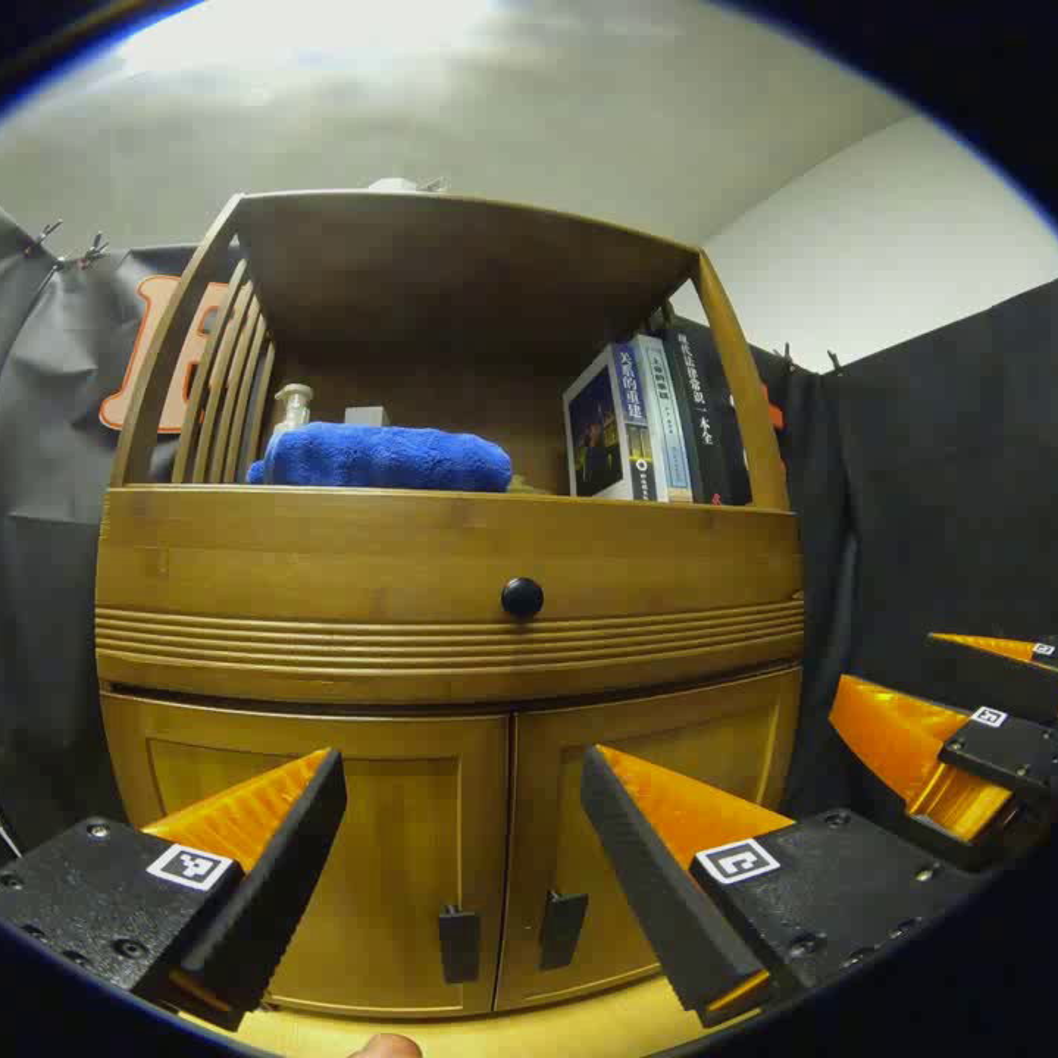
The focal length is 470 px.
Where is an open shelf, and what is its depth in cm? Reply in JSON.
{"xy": [538, 435], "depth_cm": 69.7}
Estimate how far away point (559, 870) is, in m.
0.257
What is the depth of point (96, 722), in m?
0.441
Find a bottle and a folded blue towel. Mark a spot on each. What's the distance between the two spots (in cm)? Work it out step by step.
Bottle: at (291, 406), depth ≈ 51.2 cm
Folded blue towel: at (387, 459), depth ≈ 31.1 cm
Offset across the image ≈ 18.8 cm
Depth offset = 51.2 − 31.1 = 20.1 cm
Straight-line distance = √(offset across the image² + depth offset²) = √(18.8² + 20.1²) = 27.5 cm
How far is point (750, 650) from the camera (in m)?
0.290
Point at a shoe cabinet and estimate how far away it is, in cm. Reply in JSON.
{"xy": [448, 648], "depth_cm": 25.9}
